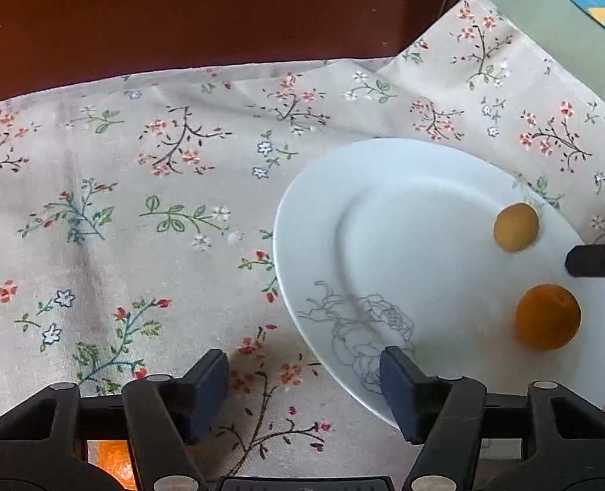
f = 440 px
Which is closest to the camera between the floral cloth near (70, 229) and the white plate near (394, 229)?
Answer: The floral cloth.
